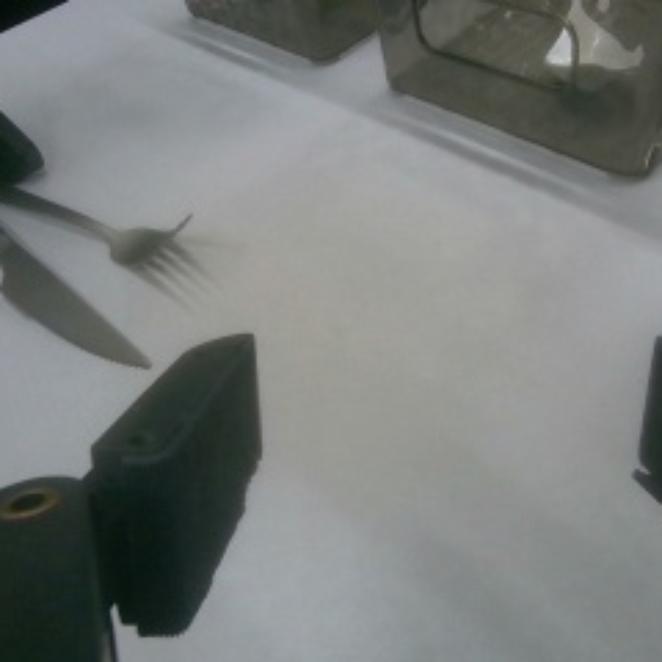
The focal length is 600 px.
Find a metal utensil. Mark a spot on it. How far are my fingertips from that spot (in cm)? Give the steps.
Where the fingertips would meet: pixel (443, 366), depth ≈ 11.2 cm
Metal utensil: pixel (34, 288), depth ≈ 26.8 cm
Forward = object depth - fingertip depth = 26.8 - 11.2 = 15.6 cm
Right of the fingertips ≈ -17.1 cm
Down from the fingertips ≈ -2.6 cm
Straight-line distance = √(forward² + right² + down²) = √(15.6² + (-17.1)² + (-2.6)²) = 23.3 cm
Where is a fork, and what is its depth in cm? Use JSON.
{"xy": [139, 244], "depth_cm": 27.5}
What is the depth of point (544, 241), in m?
0.24
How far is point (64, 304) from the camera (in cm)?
25.8
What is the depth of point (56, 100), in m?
0.38
